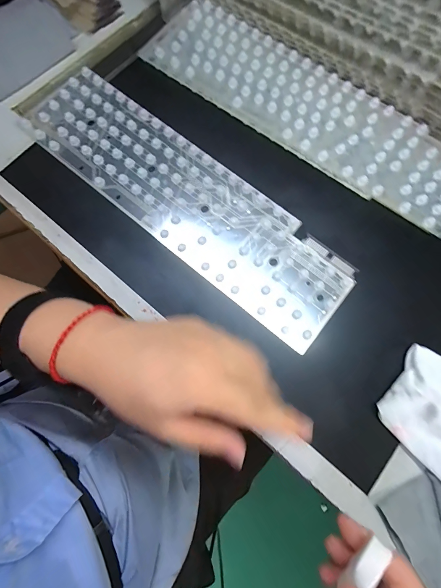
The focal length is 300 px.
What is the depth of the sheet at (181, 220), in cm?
31.9
